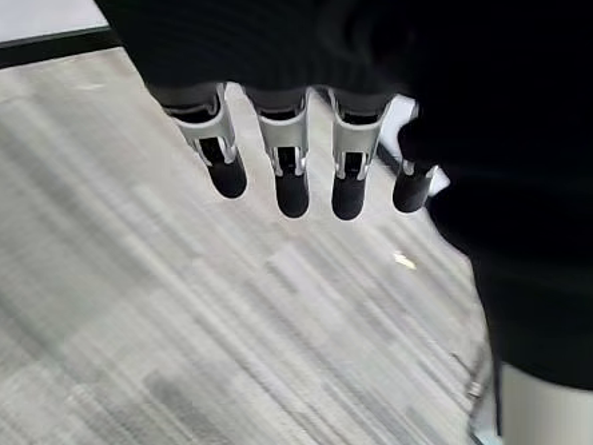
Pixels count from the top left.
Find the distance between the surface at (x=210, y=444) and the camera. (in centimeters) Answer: 59.2 cm
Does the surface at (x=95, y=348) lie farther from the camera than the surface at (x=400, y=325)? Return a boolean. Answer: false
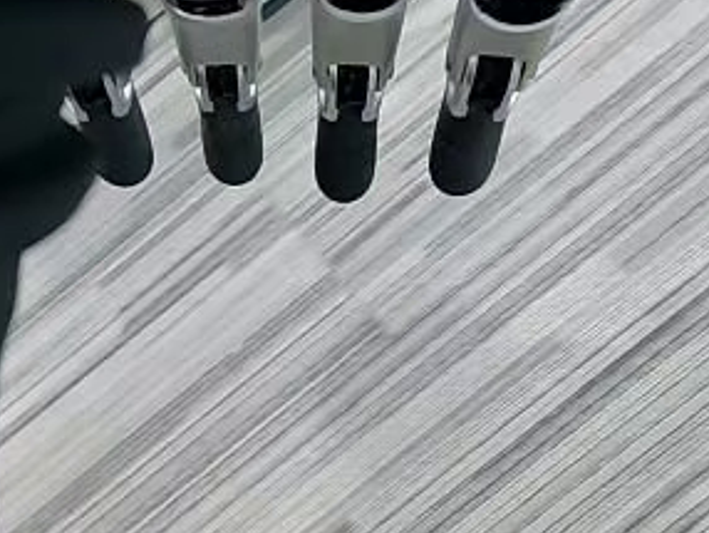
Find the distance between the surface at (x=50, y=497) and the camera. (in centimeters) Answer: 77.1 cm
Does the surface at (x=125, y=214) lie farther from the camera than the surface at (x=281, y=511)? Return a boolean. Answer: true
